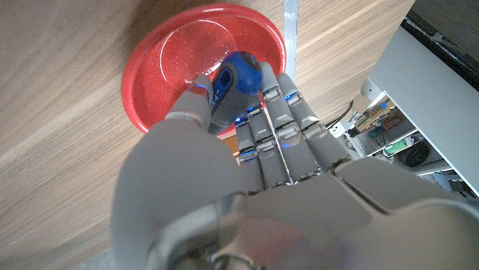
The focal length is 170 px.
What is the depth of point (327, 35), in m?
0.25
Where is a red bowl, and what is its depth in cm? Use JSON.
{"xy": [179, 67], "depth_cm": 18.7}
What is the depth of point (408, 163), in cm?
164.5
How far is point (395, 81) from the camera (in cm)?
126.7
